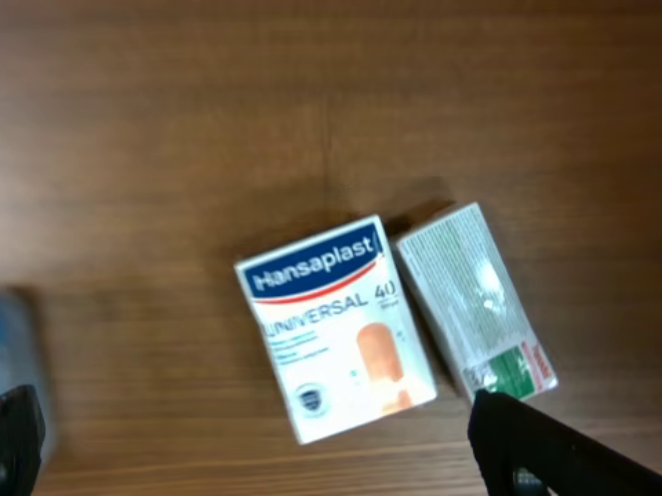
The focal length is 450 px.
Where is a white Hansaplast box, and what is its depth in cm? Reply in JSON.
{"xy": [322, 288], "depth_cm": 23.2}
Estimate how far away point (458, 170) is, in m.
0.270
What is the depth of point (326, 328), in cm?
23.4
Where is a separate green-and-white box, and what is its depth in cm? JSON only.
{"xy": [457, 276], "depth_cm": 24.8}
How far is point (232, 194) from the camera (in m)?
0.267
